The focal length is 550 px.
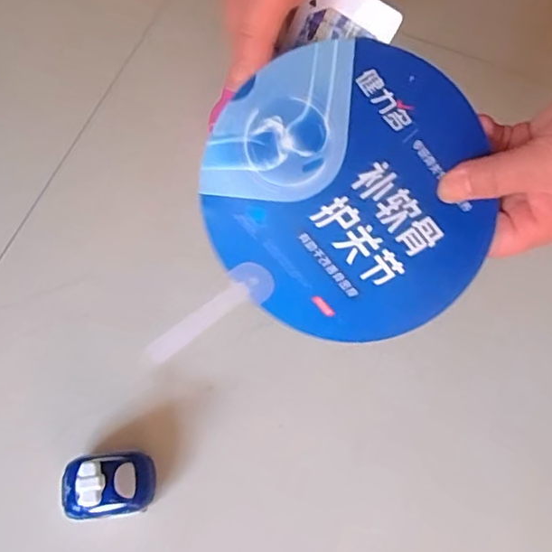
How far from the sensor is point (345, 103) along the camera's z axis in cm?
29.9

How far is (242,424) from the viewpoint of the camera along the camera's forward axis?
542mm

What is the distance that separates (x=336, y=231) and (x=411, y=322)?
7.3cm

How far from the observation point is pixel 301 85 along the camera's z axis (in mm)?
295

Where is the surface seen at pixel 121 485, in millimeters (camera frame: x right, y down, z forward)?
(-133, 180, 471)

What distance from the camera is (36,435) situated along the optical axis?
545 millimetres

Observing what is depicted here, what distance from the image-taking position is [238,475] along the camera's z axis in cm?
52.7

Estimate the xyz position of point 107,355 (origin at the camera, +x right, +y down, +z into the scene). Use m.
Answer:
(-0.177, 0.084, 0.579)

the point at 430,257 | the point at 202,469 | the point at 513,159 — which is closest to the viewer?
the point at 513,159

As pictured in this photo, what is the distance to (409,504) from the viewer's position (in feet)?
1.791

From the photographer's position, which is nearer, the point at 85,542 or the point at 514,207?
the point at 514,207

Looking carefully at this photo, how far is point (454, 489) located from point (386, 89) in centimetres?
43.6

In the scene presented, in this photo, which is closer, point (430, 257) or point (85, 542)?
point (430, 257)

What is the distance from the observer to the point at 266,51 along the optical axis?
0.937 feet

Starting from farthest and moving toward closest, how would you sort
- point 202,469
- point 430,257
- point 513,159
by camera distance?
point 202,469, point 430,257, point 513,159

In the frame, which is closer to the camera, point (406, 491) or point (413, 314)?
point (413, 314)

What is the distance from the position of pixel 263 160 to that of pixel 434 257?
114 millimetres

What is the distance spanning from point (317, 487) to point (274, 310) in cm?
27.0

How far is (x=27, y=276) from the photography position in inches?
23.09

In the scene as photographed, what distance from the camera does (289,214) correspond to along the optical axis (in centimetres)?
31.3

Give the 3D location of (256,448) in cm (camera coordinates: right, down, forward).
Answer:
(-1.9, 16.9, 53.7)

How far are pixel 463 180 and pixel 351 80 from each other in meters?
0.083

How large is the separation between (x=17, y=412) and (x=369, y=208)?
0.429 metres
